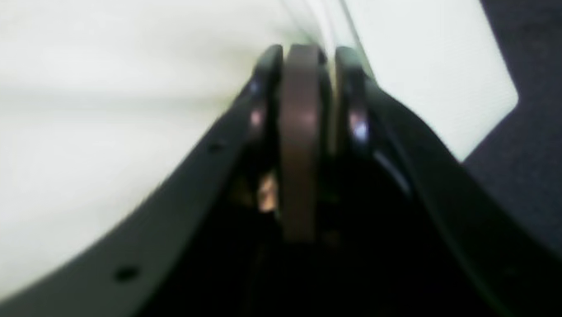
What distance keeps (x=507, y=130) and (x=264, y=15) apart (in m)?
0.08

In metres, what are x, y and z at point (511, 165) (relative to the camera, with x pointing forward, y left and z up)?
(0.135, -0.072, -0.002)

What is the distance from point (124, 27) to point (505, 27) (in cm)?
12.0

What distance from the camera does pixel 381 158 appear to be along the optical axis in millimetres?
86

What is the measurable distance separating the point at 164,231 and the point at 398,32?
0.10 meters

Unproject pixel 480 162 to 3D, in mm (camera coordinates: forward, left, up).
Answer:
(136, -62, -1)

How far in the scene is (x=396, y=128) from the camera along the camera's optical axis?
0.288ft

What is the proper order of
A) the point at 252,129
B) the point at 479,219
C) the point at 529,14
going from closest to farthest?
the point at 479,219 → the point at 252,129 → the point at 529,14

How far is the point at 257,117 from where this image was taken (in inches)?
3.57

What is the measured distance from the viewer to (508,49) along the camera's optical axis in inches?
5.24

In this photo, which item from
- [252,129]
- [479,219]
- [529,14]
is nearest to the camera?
[479,219]

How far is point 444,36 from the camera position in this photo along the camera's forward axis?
0.13m

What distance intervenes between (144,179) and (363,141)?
0.08 m

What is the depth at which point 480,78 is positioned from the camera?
13.4 cm

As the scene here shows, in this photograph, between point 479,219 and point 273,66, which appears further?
point 273,66

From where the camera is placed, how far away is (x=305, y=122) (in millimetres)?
91

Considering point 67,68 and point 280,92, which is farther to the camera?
point 67,68

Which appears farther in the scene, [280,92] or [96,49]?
[96,49]

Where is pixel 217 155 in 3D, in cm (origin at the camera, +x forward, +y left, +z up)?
(8.4, 1.1, 0.1)

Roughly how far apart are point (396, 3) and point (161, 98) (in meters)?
0.08

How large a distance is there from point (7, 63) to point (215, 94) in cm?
6.6

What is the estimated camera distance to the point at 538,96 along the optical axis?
5.25 inches

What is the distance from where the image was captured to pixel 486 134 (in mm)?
135
